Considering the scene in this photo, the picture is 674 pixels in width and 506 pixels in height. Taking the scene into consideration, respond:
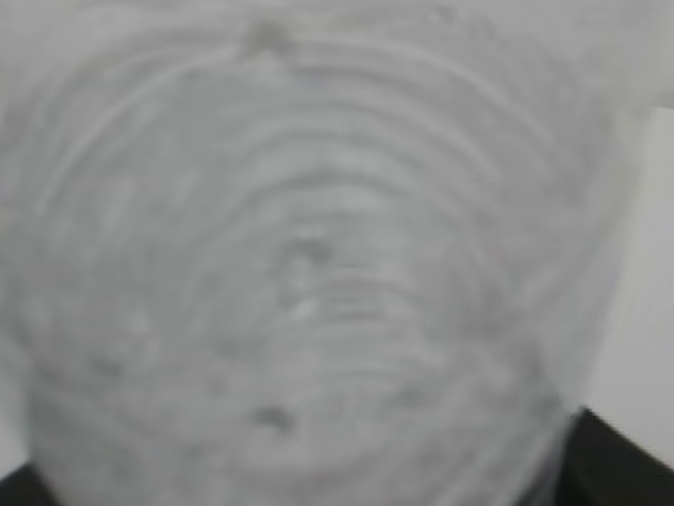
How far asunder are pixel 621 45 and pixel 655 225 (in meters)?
0.132

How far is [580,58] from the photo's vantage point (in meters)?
0.432

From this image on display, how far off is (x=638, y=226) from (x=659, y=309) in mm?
57

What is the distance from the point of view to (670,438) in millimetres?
266

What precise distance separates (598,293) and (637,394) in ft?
0.184

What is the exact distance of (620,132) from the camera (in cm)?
40.9

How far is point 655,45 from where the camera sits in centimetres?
41.0

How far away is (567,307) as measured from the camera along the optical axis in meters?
0.316

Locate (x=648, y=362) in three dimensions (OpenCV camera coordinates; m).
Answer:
(0.132, 0.046, 0.293)

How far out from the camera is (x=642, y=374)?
0.288 metres

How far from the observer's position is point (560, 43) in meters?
0.432

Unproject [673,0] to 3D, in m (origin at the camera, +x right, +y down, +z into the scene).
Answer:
(0.194, -0.146, 0.389)

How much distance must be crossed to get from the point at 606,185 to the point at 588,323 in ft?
0.337

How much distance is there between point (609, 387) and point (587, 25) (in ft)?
0.797

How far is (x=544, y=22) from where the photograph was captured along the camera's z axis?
429mm

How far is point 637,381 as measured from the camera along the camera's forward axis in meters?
0.286

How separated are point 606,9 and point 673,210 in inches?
5.30

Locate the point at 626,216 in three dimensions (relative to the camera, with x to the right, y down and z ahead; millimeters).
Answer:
(152, -19, 359)
